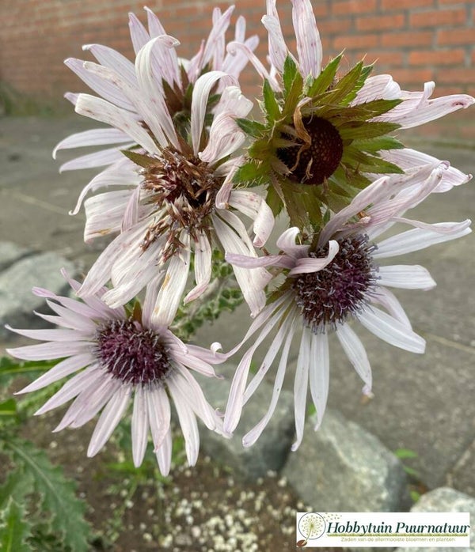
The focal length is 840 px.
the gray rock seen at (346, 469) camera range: 1.44 meters
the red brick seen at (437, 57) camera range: 2.76 meters
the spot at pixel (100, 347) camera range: 1.04 meters
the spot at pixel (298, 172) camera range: 0.84 meters
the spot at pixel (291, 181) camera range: 0.84 meters
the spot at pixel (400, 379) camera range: 1.77 meters
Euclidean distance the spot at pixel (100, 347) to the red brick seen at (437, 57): 2.07 meters
